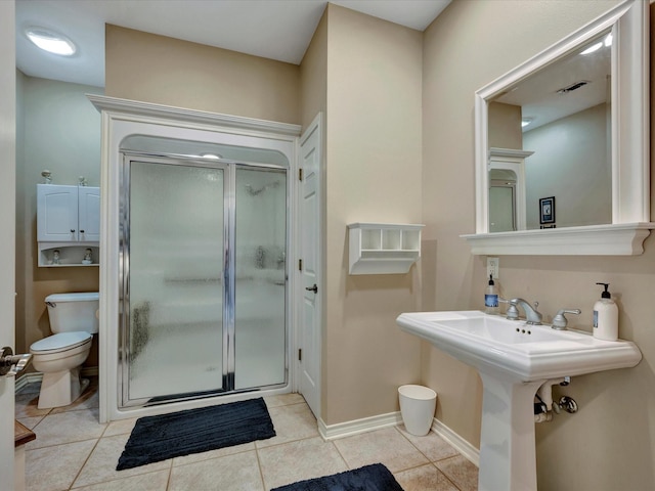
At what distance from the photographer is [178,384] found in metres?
2.38

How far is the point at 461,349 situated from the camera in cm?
115

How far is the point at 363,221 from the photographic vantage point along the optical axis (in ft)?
6.73

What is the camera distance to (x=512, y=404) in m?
1.17

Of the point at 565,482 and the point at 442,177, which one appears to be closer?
the point at 565,482

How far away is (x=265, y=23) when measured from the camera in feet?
7.09

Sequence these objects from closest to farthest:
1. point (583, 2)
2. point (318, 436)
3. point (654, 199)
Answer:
point (654, 199)
point (583, 2)
point (318, 436)

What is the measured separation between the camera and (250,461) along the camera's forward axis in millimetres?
1749

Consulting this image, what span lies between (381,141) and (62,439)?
283 centimetres

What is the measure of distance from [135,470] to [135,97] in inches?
94.8

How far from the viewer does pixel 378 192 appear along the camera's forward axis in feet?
6.88

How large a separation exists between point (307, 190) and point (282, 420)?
5.64ft

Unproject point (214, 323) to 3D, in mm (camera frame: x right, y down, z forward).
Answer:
(-919, 636, 2475)

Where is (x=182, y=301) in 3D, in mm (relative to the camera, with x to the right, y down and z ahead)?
(-1139, 439, 2396)

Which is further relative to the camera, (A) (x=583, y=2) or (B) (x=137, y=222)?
(B) (x=137, y=222)

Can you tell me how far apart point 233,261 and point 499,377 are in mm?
2019

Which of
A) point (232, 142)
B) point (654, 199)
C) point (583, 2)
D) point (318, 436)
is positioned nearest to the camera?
point (654, 199)

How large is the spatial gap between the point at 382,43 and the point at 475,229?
1.45 metres

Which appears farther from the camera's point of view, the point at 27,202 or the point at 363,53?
the point at 27,202

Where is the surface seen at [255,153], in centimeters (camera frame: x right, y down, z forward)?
(-61, -77, 255)

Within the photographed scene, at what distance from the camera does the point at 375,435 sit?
78.9 inches

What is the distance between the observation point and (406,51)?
7.18ft

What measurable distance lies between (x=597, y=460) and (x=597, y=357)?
1.70ft
